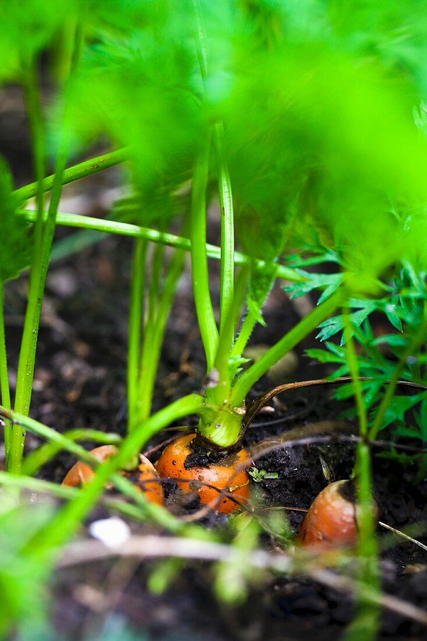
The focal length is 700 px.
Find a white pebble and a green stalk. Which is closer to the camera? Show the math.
White pebble: pixel (110, 531), depth ≈ 23.7 cm
Green stalk: pixel (38, 289), depth ≈ 28.4 cm
Compare the depths: 23.7 < 28.4
Closer: white pebble
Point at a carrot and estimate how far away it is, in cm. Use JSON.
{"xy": [136, 475], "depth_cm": 28.0}
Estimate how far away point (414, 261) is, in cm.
29.4
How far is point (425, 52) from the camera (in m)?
0.273
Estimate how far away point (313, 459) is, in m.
0.320
